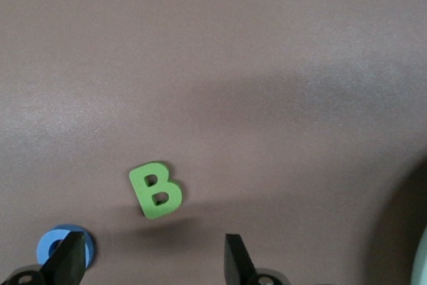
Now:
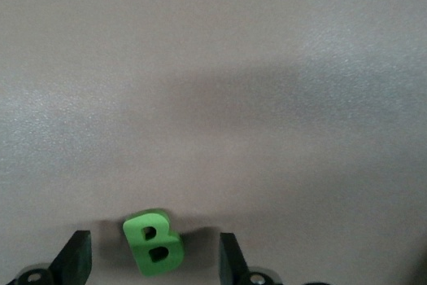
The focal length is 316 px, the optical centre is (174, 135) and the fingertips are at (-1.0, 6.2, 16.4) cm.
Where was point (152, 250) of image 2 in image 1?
[154, 195]
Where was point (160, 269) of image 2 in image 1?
[162, 211]
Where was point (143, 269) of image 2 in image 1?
[147, 211]
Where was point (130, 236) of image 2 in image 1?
[135, 183]
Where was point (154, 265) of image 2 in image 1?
[156, 208]
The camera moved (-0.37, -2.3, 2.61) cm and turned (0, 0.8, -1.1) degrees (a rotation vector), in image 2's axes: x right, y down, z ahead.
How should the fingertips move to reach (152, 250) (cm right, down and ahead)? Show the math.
Match in image 1: (154, 195)
Lens distortion: small
With the camera's turn undone = (154, 195) rotated by (0, -0.8, 1.1) degrees = (148, 195)
Shift in y = 195 - 250 = -55 px
Pixels from centre = 195 - 135 = 60 px
Depth = (focal length * move down - pixels from centre * move ahead) / shift = (316 * (-2.3) - 60 * 2.61) / (-55) = (-726.8 - 156.6) / (-55) = -883.4 / (-55) = 16.1 cm
Right of the camera = (x - centre x) * depth / focal length = (152 - 174) * 16.1 / 316 = -1.1 cm
Down from the camera = (y - centre y) * depth / focal length = (250 - 135) * 16.1 / 316 = 5.9 cm
From the fingertips = (right, down, depth) - fingertips = (-1.1, 5.9, 16.1) - (-1.0, 6.2, 16.4) = (-0.1, -0.3, -0.3) cm
Would closing now pinch that exact spot? yes
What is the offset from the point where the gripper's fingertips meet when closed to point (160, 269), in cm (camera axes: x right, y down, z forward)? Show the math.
Match in image 1: (162, 211)
Lens distortion: small
With the camera's turn undone = (162, 211) rotated by (0, -0.8, 1.1) degrees = (156, 211)
Shift in y = 211 - 269 = -58 px
Pixels from centre = 211 - 135 = 76 px
Depth = (focal length * move down - pixels from centre * move ahead) / shift = (316 * (-2.3) - 76 * 2.61) / (-58) = (-726.8 - 198.36) / (-58) = -925.16 / (-58) = 16.0 cm
Right of the camera = (x - centre x) * depth / focal length = (160 - 174) * 16.0 / 316 = -0.7 cm
Down from the camera = (y - centre y) * depth / focal length = (269 - 135) * 16.0 / 316 = 6.8 cm
From the fingertips = (right, down, depth) - fingertips = (-0.7, 6.8, 16.0) - (-1.0, 6.2, 16.4) = (0.3, 0.6, -0.4) cm
Would closing now pinch that exact spot? yes
